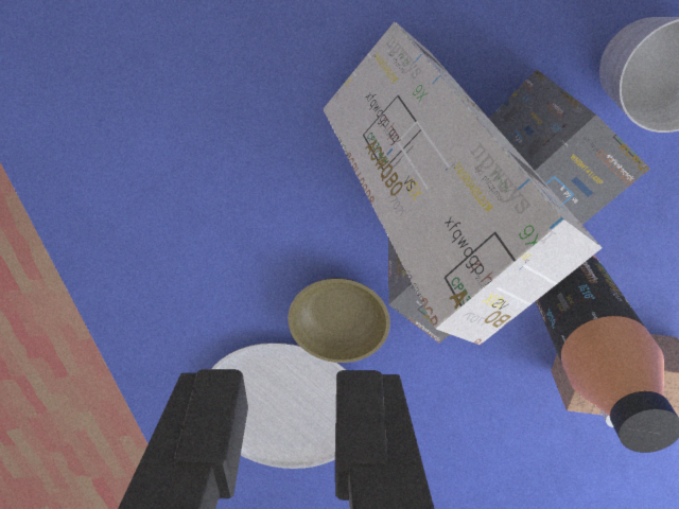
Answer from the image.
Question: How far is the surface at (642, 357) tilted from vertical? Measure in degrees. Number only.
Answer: 23

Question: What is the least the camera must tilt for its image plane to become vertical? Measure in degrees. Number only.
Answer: 61

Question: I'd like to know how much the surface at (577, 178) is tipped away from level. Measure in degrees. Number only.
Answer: 0

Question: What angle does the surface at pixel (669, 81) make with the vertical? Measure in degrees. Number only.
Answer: 90

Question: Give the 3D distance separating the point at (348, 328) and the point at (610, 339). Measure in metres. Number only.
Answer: 0.20

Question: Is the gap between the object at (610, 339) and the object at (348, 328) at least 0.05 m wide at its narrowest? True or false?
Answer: True

